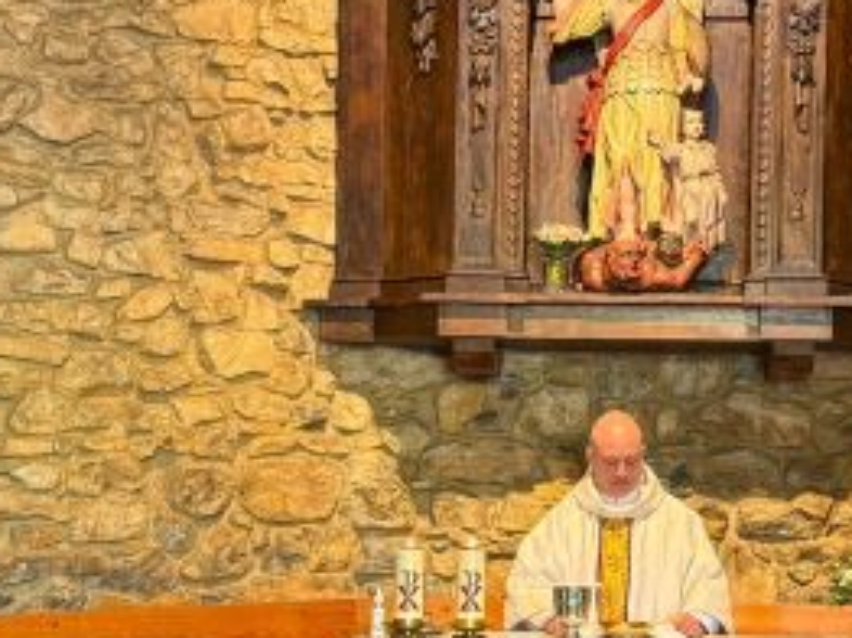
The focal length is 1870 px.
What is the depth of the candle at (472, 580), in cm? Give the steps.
Edges: (471, 542), (470, 629)
Actual span ≈ 26.0 cm
Apparent span = √((471 − 470)² + (629 − 542)²) = 87 px
Distance from the camera = focal length × actual span / apparent span = 1870 × 26.0 / 87 = 558.9 cm
